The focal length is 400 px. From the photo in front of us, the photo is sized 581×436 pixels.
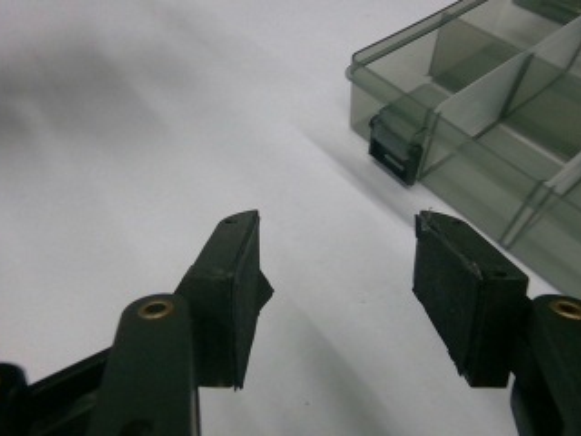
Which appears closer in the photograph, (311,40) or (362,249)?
(362,249)

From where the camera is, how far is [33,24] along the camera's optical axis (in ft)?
0.945

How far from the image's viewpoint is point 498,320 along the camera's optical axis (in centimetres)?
6.8

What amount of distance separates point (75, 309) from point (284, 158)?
0.367 feet

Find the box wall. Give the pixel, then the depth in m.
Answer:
[560,137], 0.179 m

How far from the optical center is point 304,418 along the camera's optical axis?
0.130 metres

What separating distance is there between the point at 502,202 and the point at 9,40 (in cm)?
32.4

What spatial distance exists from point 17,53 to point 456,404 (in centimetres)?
32.3

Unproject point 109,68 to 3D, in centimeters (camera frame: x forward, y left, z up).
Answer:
(25.2, 11.3, 9.4)

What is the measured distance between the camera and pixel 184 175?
0.641 feet

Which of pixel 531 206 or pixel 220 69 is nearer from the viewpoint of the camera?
pixel 531 206

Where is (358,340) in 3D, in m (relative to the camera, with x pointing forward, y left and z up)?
(0.143, -0.025, -0.045)

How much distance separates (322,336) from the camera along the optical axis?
145 mm

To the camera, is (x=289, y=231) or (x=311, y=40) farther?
(x=311, y=40)

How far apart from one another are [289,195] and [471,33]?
118mm

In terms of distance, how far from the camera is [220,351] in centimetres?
7.3

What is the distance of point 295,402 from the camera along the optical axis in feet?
0.436

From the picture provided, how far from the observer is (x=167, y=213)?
18.2 cm
